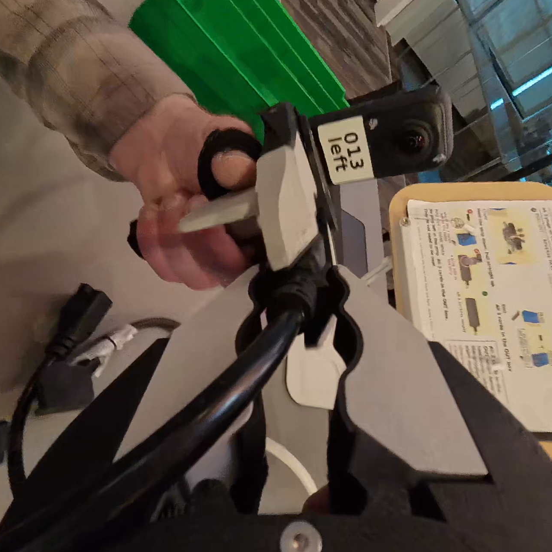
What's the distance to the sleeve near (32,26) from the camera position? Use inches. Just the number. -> 9.4
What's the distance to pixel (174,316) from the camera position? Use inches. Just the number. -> 15.0
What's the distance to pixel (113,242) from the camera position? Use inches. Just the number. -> 14.5
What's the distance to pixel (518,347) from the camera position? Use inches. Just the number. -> 14.1
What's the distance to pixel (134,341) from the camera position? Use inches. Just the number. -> 13.7
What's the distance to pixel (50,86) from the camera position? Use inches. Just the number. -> 9.5
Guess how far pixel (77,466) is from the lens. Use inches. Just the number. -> 2.5
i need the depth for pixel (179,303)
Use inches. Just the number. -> 15.4
